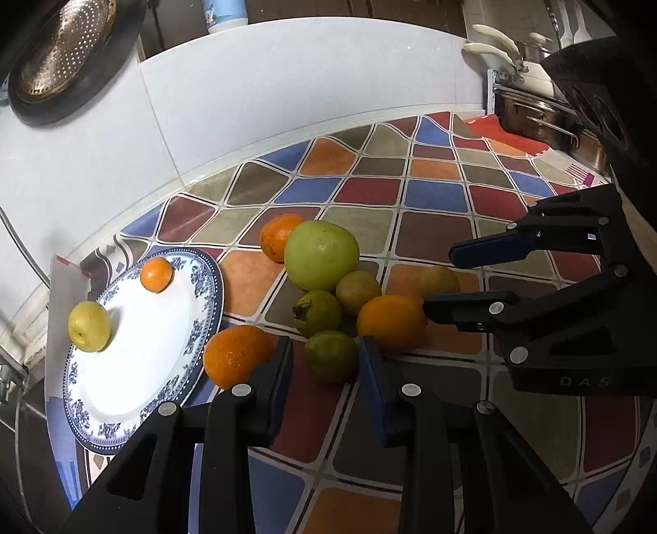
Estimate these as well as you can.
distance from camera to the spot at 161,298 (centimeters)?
Approx. 20.1 centimetres.

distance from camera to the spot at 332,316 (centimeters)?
Approx. 13.9 centimetres.

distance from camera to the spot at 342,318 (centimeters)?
Approx. 14.6 centimetres.

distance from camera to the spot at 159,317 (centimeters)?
Approx. 18.6 centimetres.

